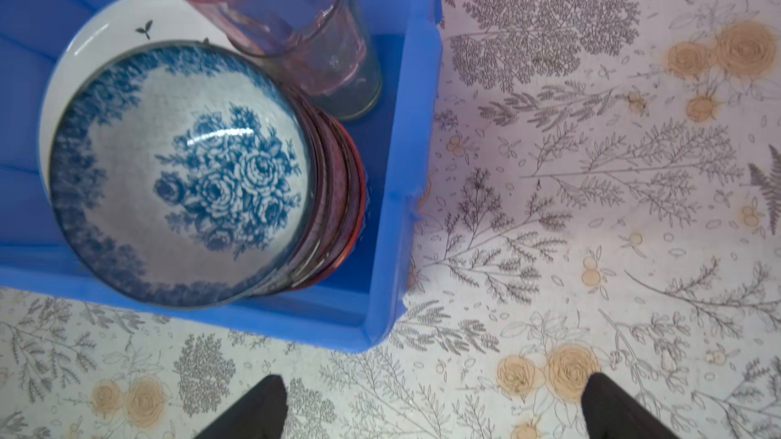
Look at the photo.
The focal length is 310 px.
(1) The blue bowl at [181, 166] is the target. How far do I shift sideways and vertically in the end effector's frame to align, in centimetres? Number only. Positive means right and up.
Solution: -14.6, 3.1
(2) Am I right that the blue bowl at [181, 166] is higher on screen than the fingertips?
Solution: yes
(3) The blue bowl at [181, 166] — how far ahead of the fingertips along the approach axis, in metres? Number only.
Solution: 0.114
